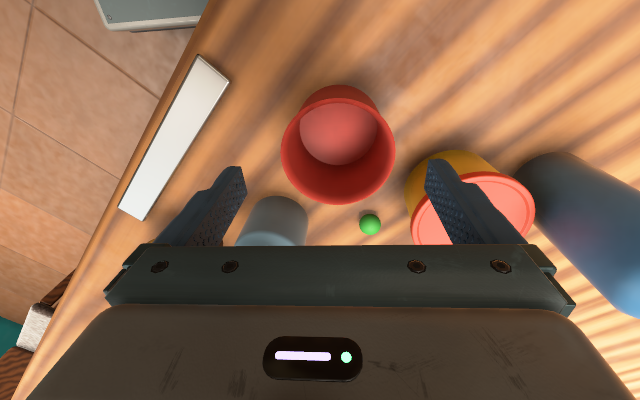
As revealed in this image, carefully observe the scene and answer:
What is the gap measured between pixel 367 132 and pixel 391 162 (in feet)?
0.253

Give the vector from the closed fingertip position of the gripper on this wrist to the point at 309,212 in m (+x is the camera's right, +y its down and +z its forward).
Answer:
(-0.022, 0.031, 0.195)

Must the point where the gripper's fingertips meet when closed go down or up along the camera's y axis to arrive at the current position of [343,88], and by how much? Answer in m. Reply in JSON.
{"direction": "up", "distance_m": 0.090}

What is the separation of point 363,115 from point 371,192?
0.297 feet

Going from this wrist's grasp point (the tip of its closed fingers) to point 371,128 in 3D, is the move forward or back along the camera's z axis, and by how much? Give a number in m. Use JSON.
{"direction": "forward", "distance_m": 0.124}

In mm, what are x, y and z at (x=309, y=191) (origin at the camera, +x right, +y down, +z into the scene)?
(-10, -8, 252)

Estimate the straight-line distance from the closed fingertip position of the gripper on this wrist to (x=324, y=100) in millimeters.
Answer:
73

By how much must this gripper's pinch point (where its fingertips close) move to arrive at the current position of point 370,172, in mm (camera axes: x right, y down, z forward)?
(42, -13, 100)

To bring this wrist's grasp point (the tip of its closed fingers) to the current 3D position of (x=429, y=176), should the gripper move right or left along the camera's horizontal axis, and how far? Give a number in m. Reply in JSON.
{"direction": "right", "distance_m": 0.054}

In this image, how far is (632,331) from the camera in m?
0.447

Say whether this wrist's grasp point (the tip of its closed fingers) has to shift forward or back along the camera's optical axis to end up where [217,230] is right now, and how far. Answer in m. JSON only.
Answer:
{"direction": "back", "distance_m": 0.034}

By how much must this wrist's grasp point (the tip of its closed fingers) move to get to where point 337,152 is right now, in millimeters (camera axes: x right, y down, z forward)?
(12, -41, 142)

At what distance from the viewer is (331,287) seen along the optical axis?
0.066m

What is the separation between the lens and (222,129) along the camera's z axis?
0.993 ft

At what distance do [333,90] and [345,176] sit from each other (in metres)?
0.089

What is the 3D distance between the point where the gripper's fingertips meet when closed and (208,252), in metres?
0.098

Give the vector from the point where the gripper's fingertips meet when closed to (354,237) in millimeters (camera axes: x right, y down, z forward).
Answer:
(41, 67, 213)

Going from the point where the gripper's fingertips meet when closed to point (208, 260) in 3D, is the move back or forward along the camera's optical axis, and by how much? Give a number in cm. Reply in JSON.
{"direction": "back", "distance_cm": 8.7}

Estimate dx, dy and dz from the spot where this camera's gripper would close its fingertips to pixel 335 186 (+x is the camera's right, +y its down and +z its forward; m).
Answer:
(0.008, 0.000, 0.109)

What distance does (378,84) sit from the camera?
0.266 meters
